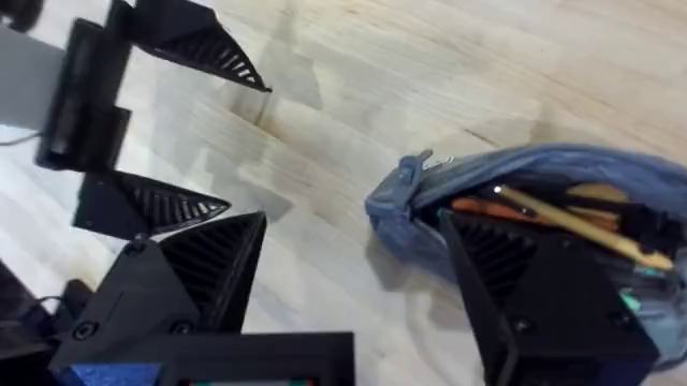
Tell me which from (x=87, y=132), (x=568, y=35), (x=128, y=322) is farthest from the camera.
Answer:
(x=568, y=35)

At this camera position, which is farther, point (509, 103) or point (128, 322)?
point (509, 103)

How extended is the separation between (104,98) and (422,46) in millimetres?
259

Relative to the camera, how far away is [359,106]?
1.233 ft

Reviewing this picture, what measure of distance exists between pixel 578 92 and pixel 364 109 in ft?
0.58

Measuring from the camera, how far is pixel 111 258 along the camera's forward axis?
0.49 meters

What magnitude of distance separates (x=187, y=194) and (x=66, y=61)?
0.380ft

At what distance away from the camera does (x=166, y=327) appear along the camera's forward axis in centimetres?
11.0

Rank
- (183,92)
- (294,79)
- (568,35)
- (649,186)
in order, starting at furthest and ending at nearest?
(183,92)
(294,79)
(568,35)
(649,186)

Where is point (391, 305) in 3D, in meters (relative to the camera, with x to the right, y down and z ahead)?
(0.039, 0.107, 0.355)

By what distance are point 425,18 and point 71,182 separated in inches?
19.70

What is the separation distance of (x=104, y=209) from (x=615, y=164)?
33.4 centimetres

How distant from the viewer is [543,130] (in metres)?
0.32

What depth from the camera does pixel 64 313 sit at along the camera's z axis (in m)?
0.50

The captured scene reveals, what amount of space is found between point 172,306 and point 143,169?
413 mm

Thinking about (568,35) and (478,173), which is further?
(568,35)

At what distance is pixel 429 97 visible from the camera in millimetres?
351

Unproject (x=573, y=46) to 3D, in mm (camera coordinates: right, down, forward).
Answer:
(179, -112, 310)

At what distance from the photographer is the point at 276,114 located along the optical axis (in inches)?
16.11

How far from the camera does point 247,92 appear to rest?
0.42 metres

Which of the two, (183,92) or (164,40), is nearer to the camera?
(164,40)

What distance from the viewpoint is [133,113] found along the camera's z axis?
48.5cm

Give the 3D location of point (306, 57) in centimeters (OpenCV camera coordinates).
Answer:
(-4.3, -13.3, 40.0)
